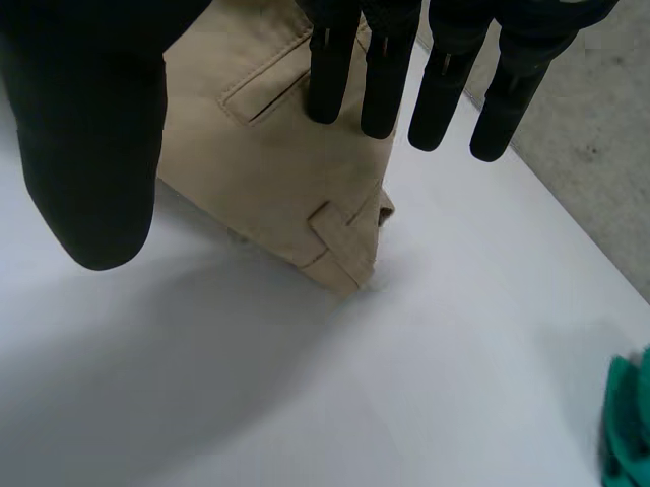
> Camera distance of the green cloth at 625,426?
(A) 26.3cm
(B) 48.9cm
(A)
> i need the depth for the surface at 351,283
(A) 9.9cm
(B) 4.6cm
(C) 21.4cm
(C)
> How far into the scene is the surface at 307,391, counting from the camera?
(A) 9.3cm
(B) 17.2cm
(B)
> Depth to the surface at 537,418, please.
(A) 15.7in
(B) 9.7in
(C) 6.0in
(B)
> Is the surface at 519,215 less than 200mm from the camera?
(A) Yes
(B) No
(B)
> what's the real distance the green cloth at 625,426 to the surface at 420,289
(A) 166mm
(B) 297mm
(A)
